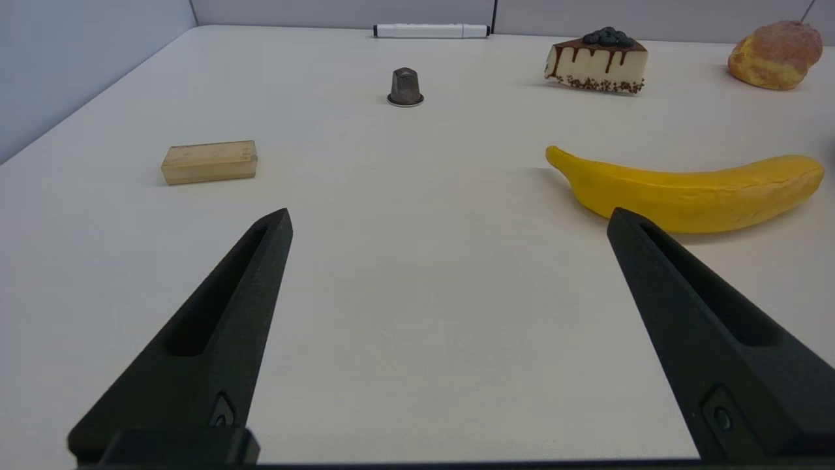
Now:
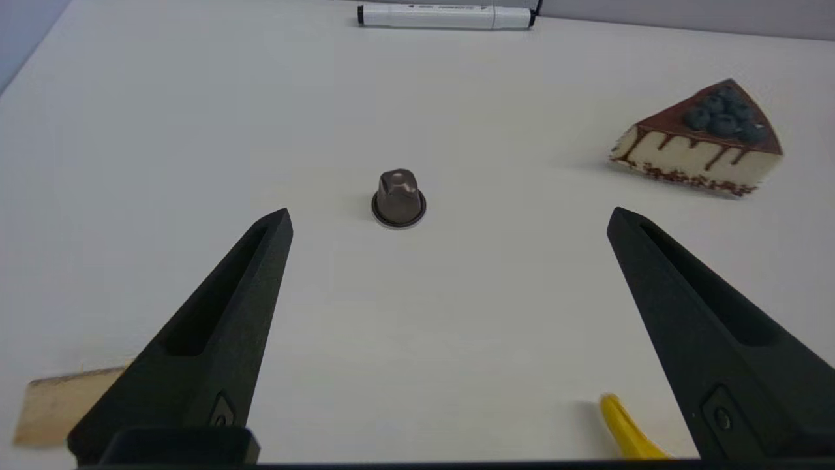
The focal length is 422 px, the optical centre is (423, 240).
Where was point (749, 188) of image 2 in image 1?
[638, 85]
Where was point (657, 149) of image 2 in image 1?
[572, 61]
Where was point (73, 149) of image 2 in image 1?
[190, 81]
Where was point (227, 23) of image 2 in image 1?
[288, 38]
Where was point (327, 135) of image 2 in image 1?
[356, 75]
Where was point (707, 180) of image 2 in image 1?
[610, 83]
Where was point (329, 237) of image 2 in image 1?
[359, 109]
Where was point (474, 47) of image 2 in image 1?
[451, 45]
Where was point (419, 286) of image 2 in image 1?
[420, 125]
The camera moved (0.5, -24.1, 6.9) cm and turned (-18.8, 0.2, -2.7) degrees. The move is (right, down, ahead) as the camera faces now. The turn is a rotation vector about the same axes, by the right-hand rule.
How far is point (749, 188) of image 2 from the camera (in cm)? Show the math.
Same point in image 1: (638, 85)
Lens distortion: small
Without the rotation = (638, 85) rotated by (18.8, -0.2, 2.7) degrees = (691, -87)
Disparity in y = -87 - 188 = -275 px
Pixels from centre = -87 - 240 = -327 px
Depth = (focal length * move down - pixels from centre * move ahead) / disparity = (422 * (-24.1) - (-327) * 6.9) / (-275) = (-10170.2 - (-2256.3)) / (-275) = -7913.9 / (-275) = 28.8 cm
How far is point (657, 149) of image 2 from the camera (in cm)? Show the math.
Same point in image 1: (572, 61)
Lens distortion: small
Without the rotation = (572, 61) rotated by (18.8, -0.2, 2.7) degrees = (618, -127)
Disparity in y = -127 - 149 = -276 px
Pixels from centre = -127 - 240 = -367 px
Depth = (focal length * move down - pixels from centre * move ahead) / disparity = (422 * (-24.1) - (-367) * 6.9) / (-276) = (-10170.2 - (-2532.3)) / (-276) = -7637.9 / (-276) = 27.7 cm
